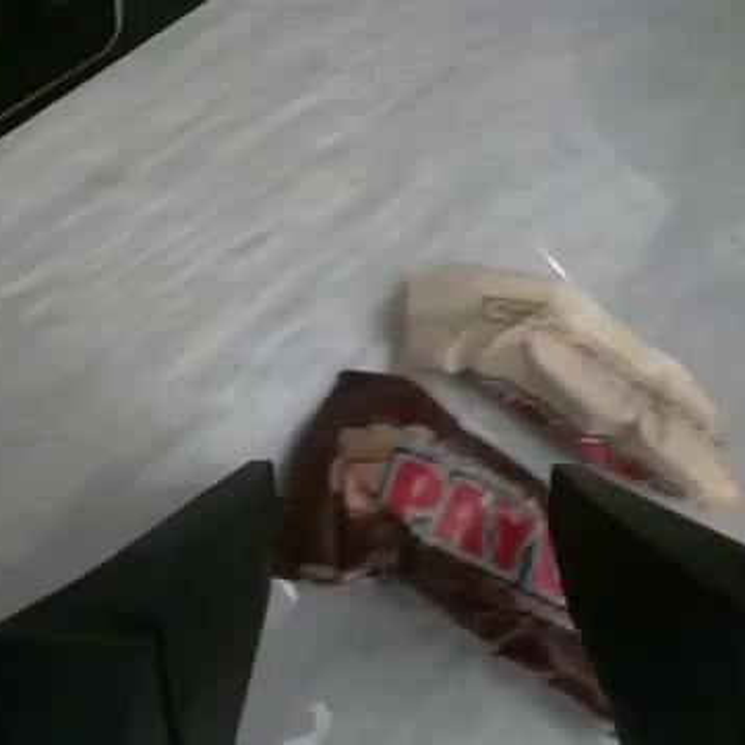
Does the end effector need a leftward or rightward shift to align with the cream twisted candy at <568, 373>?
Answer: Right.
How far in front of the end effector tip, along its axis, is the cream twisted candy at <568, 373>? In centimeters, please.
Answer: About 2.6 centimeters.
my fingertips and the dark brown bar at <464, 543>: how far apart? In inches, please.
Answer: About 0.5 inches.
